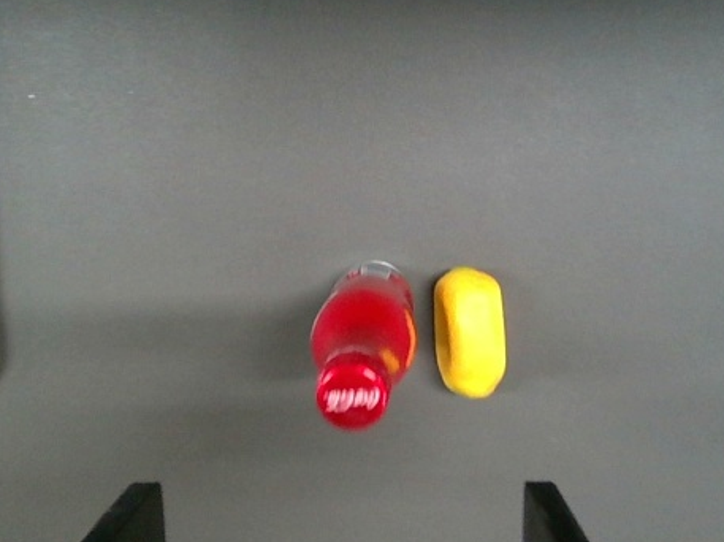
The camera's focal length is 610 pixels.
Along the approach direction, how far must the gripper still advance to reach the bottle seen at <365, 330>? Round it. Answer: ~0.11 metres
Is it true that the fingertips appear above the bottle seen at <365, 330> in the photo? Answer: No
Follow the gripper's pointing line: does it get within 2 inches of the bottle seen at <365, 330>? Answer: Yes
